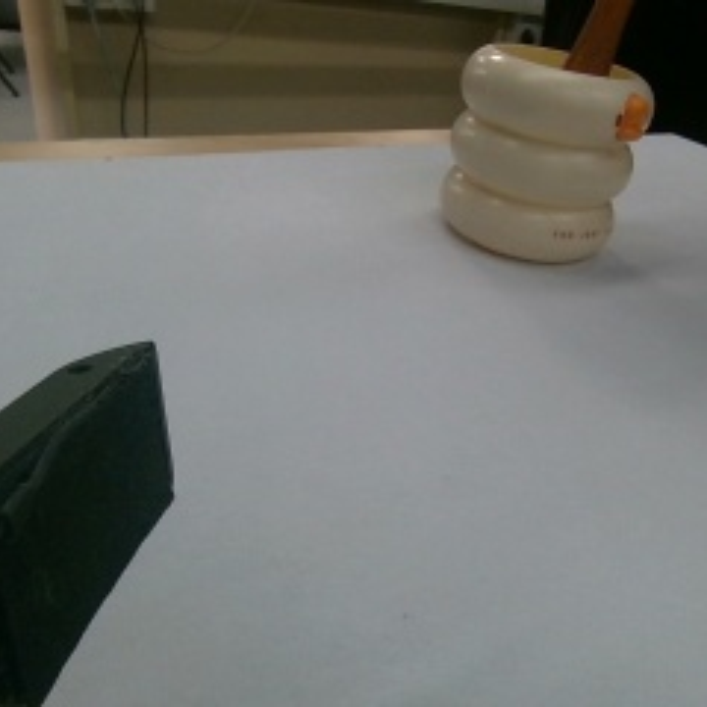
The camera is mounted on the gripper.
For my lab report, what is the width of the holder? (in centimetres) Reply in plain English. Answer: A gripper closing on the holder needs an opening of about 10 centimeters.
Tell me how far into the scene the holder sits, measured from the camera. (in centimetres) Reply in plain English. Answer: Relative to the camera, the holder sits at a depth of 32 centimeters.
